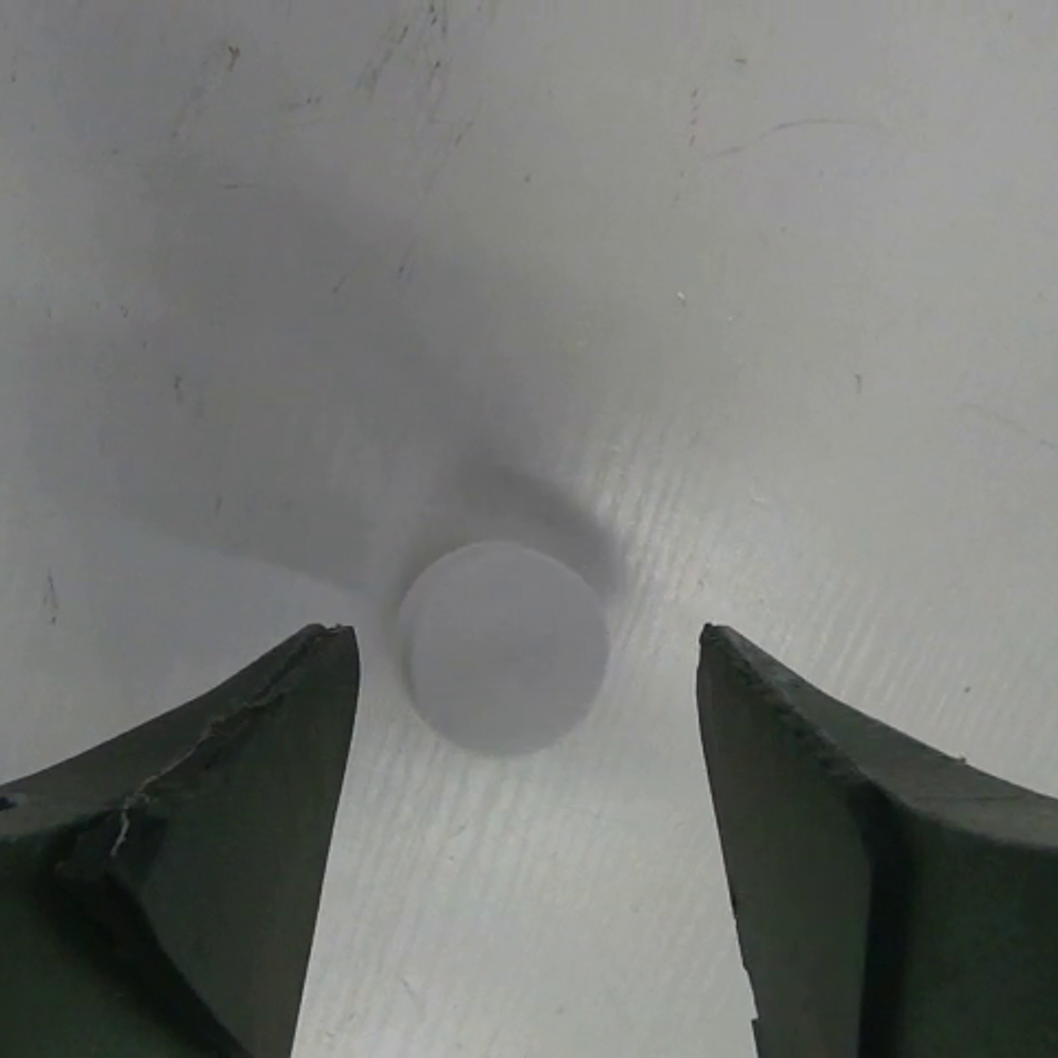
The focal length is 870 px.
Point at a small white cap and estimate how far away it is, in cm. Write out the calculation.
Location: (505, 638)
Opposite edges: (409, 666), (606, 627)
Size in pixels = √((606 − 409)² + (666 − 627)²) = 201 px
Real size ≈ 4.0 cm
Distance = focal length × real size ÷ size in pixels = 870 × 4.0 ÷ 201 = 17.3 cm
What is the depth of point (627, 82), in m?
0.153
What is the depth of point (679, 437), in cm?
16.9
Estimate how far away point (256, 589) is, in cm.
16.0
